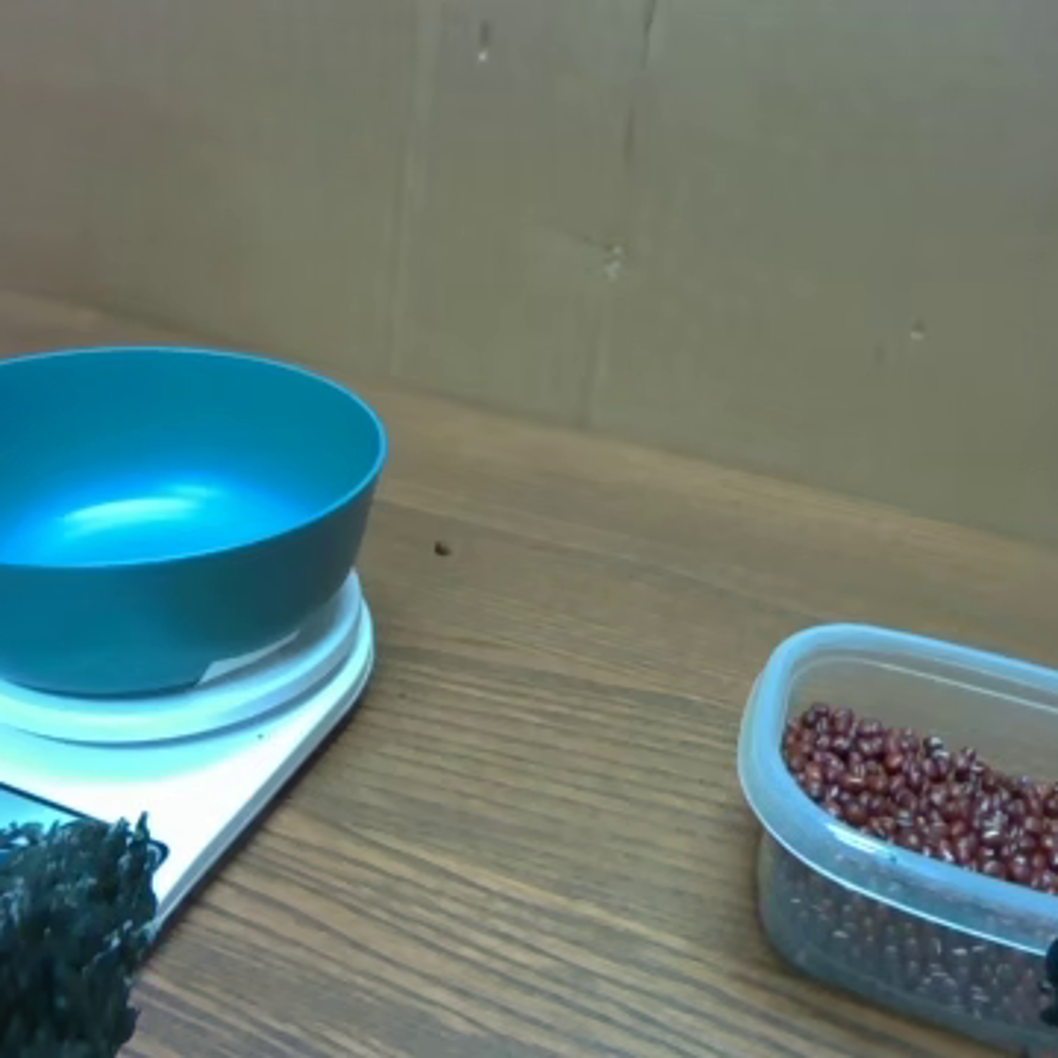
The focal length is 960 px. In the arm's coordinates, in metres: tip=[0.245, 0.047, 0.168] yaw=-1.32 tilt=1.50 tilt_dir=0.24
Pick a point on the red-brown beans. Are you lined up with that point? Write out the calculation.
Red-brown beans: at (953, 792)
Where the gripper would land if lowered vertically: below the image
Offset right in the image ≈ 0.132 m
Offset up in the image ≈ 0.169 m
Image right, in the arm's axes = (cos(yaw), sin(yaw)) = (cos(-1.32), sin(-1.32)) = (0.248, -0.969)
Image up, in the arm's axes = (-sin(yaw), cos(yaw)) = (0.969, 0.248)
Move = offset right × image right + offset up × image up = 0.132 × (0.248, -0.969) + 0.169 × (0.969, 0.248) = (0.196, -0.086) m
Goal = tip + move = (0.245, 0.047) + (0.196, -0.086) = (0.441, -0.039) m
Distance to move = √(0.196² + (-0.086)²) = 0.214 m
Lined up (within 0.02 m)? 0.214 ≥ 0.02, so no
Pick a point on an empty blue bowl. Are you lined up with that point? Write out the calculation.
Empty blue bowl: at (104, 501)
Where the gripper would land if lowered vertically: below the image
Offset right in the image ≈ -0.194 m
Offset up in the image ≈ 0.276 m
Image right, in the arm's axes = (cos(yaw), sin(yaw)) = (cos(-1.32), sin(-1.32)) = (0.248, -0.969)
Image up, in the arm's axes = (-sin(yaw), cos(yaw)) = (0.969, 0.248)
Move = offset right × image right + offset up × image up = -0.194 × (0.248, -0.969) + 0.276 × (0.969, 0.248) = (0.219, 0.256) m
Goal = tip + move = (0.245, 0.047) + (0.219, 0.256) = (0.464, 0.303) m
Distance to move = √(0.219² + 0.256²) = 0.337 m
Lined up (within 0.02 m)? 0.337 ≥ 0.02, so no
